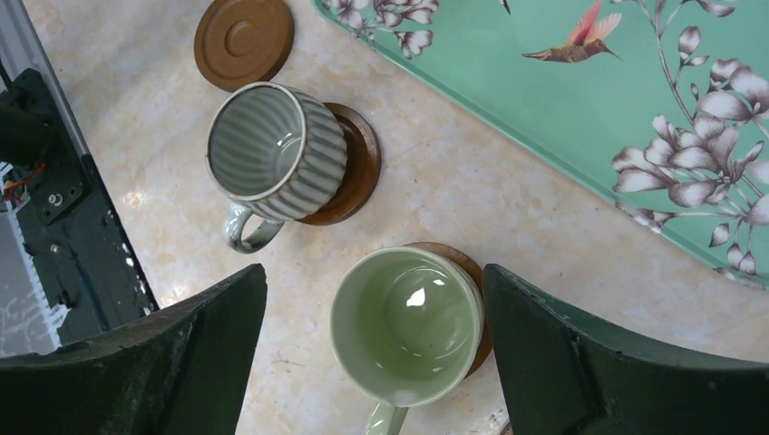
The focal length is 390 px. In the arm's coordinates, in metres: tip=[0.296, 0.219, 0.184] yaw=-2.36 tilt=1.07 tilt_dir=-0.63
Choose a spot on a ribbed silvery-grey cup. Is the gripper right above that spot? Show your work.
Ribbed silvery-grey cup: at (276, 149)
Going straight down, the gripper lands at: (434, 283)
Offset right in the picture ≈ -0.134 m
Offset up in the picture ≈ 0.115 m
Picture right, in the arm's axes = (cos(yaw), sin(yaw)) = (cos(-2.36), sin(-2.36)) = (-0.710, -0.704)
Picture up, in the arm's axes = (-sin(yaw), cos(yaw)) = (0.704, -0.710)
Move = offset right * picture right + offset up * picture up = -0.134 * (-0.710, -0.704) + 0.115 * (0.704, -0.710) = (0.176, 0.013) m
New position = tip + move = (0.296, 0.219) + (0.176, 0.013) = (0.472, 0.232) m
Distance to move = sqrt(0.176^2 + 0.013^2) = 0.176 m
Lined up (within 0.02 m)? 0.176 >= 0.02, so no
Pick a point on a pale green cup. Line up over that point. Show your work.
Pale green cup: at (407, 308)
Going straight down, the gripper lands at: (434, 283)
Offset right in the picture ≈ -0.021 m
Offset up in the picture ≈ -0.020 m
Picture right, in the arm's axes = (cos(yaw), sin(yaw)) = (cos(-2.36), sin(-2.36)) = (-0.710, -0.704)
Picture up, in the arm's axes = (-sin(yaw), cos(yaw)) = (0.704, -0.710)
Move = offset right * picture right + offset up * picture up = -0.021 * (-0.710, -0.704) + (-0.020) * (0.704, -0.710) = (0.001, 0.029) m
New position = tip + move = (0.296, 0.219) + (0.001, 0.029) = (0.297, 0.248) m
Distance to move = sqrt(0.001^2 + 0.029^2) = 0.029 m
Lined up before the move (within 0.02 m)? 0.029 >= 0.02, so no
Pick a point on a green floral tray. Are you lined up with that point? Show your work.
Green floral tray: at (620, 83)
Going straight down, the gripper lands at: (434, 283)
Offset right in the picture ≈ 0.140 m
Offset up in the picture ≈ 0.144 m
Picture right, in the arm's axes = (cos(yaw), sin(yaw)) = (cos(-2.36), sin(-2.36)) = (-0.710, -0.704)
Picture up, in the arm's axes = (-sin(yaw), cos(yaw)) = (0.704, -0.710)
Move = offset right * picture right + offset up * picture up = 0.140 * (-0.710, -0.704) + 0.144 * (0.704, -0.710) = (0.002, -0.201) m
New position = tip + move = (0.296, 0.219) + (0.002, -0.201) = (0.298, 0.018) m
Distance to move = sqrt(0.002^2 + (-0.201)^2) = 0.201 m
Lined up (within 0.02 m)? 0.201 >= 0.02, so no
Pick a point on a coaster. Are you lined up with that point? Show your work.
Coaster: at (244, 35)
Going straight down, the gripper lands at: (434, 283)
Offset right in the picture ≈ -0.185 m
Offset up in the picture ≈ 0.243 m
Picture right, in the arm's axes = (cos(yaw), sin(yaw)) = (cos(-2.36), sin(-2.36)) = (-0.710, -0.704)
Picture up, in the arm's axes = (-sin(yaw), cos(yaw)) = (0.704, -0.710)
Move = offset right * picture right + offset up * picture up = -0.185 * (-0.710, -0.704) + 0.243 * (0.704, -0.710) = (0.302, -0.042) m
New position = tip + move = (0.296, 0.219) + (0.302, -0.042) = (0.598, 0.177) m
Distance to move = sqrt(0.302^2 + (-0.042)^2) = 0.305 m
Lined up (within 0.02 m)? 0.305 >= 0.02, so no
